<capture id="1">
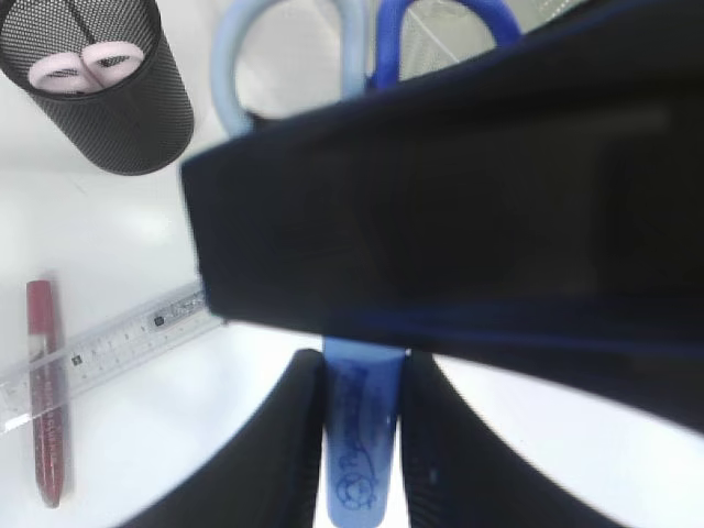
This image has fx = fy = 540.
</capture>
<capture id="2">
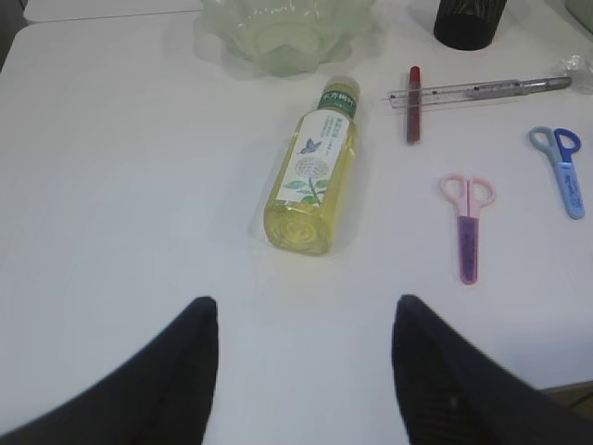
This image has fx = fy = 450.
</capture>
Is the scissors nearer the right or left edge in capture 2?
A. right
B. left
A
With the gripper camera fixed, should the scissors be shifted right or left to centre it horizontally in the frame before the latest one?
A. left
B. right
B
